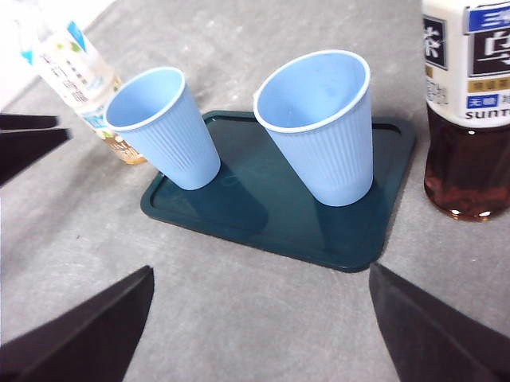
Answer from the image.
**Question:** If the robot collected items in top-down order as shown in the photo, which of the blue cup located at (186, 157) or the bottle located at (56, 48) would be collected later?
A: the bottle
B: the blue cup
**Answer:** B

**Question:** In standard pixel coordinates, does the bottle located at (56, 48) have a smaller x-coordinate than the blue cup?
A: yes
B: no
**Answer:** A

**Question:** If a tool sweeps the bottle located at (56, 48) rightward in the camera image, does the bottle located at (56, 48) get closer to the blue cup?
A: yes
B: no
**Answer:** A

**Question:** In a Cartesian frame with y pointing up over the image, would subtracting the y of the bottle located at (56, 48) from the y of the blue cup give a negative or positive number?
A: negative
B: positive
**Answer:** A

